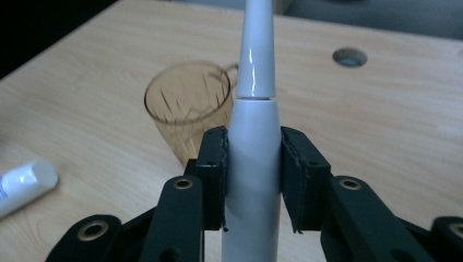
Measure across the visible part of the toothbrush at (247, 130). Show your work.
True span ≈ 1.9 cm
Endpoints: (229, 129), (280, 132)
Span in pixels = √((280 - 229)² + (132 - 129)²) = 51 px
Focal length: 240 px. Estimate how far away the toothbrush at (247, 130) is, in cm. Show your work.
Depth = focal length × true span / span in pixels = 240 × 1.9 / 51 = 8.9 cm
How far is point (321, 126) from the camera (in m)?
0.287
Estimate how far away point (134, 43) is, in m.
0.456
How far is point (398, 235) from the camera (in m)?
0.051
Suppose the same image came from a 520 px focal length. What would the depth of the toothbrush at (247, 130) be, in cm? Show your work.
Depth = focal length × true span / span in pixels = 520 × 1.9 / 51 = 19.4 cm
